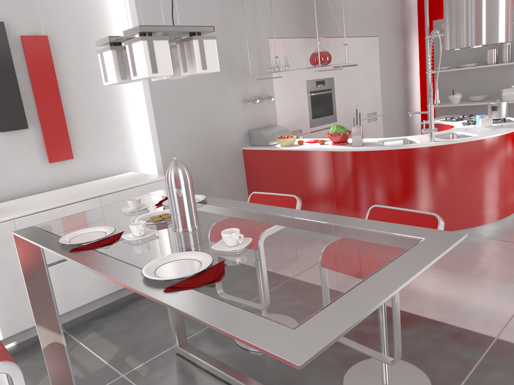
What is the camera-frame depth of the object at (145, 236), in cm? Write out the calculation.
Edges: (122, 238), (156, 230)
Physical size across the line of sight: about 13.3 cm
Apparent size = sqrt((156 - 122)^2 + (238 - 230)^2) = 35 px
Focal length: about 450 px
Depth = focal length * physical size / apparent size = 450 * 13.3 / 35 = 171.0 cm
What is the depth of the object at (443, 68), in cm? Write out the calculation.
Edges: (434, 69), (451, 67)
Physical size across the line of sight: about 25.2 cm
Apparent size = sqrt((451 - 434)^2 + (69 - 67)^2) = 17 px
Depth = focal length * physical size / apparent size = 450 * 25.2 / 17 = 667.1 cm
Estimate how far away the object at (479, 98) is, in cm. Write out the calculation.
Edges: (468, 98), (487, 96)
Physical size across the line of sight: about 27.9 cm
Apparent size = sqrt((487 - 468)^2 + (98 - 96)^2) = 19 px
Depth = focal length * physical size / apparent size = 450 * 27.9 / 19 = 660.8 cm
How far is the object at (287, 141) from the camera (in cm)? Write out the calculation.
Edges: (277, 140), (295, 140)
Physical size across the line of sight: about 19.6 cm
Apparent size = 295 - 277 = 18 px
Depth = focal length * physical size / apparent size = 450 * 19.6 / 18 = 490.0 cm
